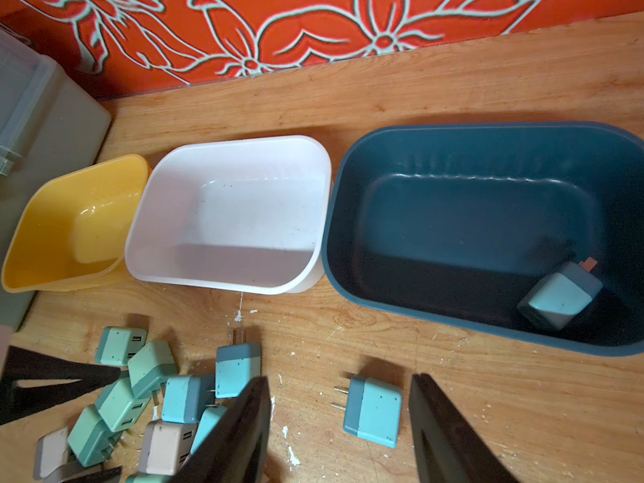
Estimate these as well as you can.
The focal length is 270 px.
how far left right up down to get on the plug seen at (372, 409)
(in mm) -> 28 mm to the right / 138 mm down
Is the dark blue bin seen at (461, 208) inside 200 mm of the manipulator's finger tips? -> no
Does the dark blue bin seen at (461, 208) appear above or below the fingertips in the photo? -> above
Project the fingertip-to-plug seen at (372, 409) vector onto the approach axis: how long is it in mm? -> around 81 mm
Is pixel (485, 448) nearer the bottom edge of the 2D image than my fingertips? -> yes
